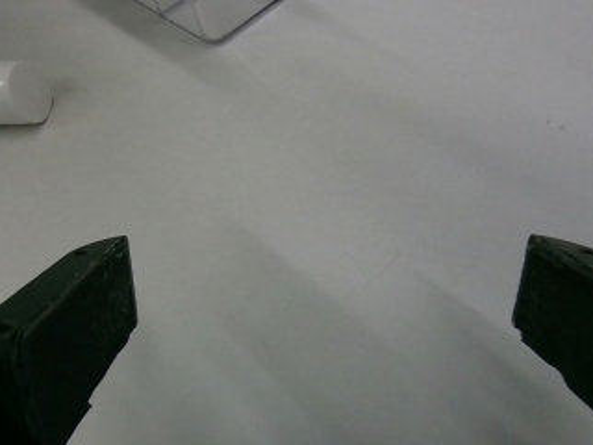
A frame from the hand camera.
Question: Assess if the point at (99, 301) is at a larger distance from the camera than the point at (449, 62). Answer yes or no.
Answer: no

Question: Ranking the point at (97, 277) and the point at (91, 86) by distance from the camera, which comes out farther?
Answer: The point at (91, 86) is further away.

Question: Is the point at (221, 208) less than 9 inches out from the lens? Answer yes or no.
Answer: yes

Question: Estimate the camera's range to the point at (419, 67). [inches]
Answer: 6.7 inches from the camera.

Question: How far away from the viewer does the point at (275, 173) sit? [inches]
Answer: Approximately 6.0 inches.

